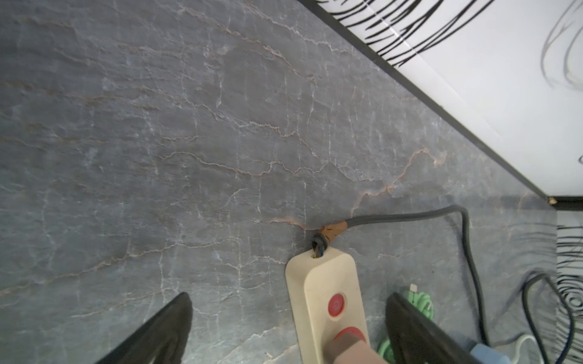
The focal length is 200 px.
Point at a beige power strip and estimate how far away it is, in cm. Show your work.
Pixel: (322, 279)
Edge pixels: (292, 311), (361, 298)
Size in the image = √((361 - 292)² + (311 - 298)²) = 70 px
Real size ≈ 5.3 cm
Depth = focal length × real size / size in the image = 200 × 5.3 / 70 = 15.1 cm
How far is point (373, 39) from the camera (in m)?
0.239
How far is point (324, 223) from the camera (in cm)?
17.8
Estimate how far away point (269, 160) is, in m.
0.156
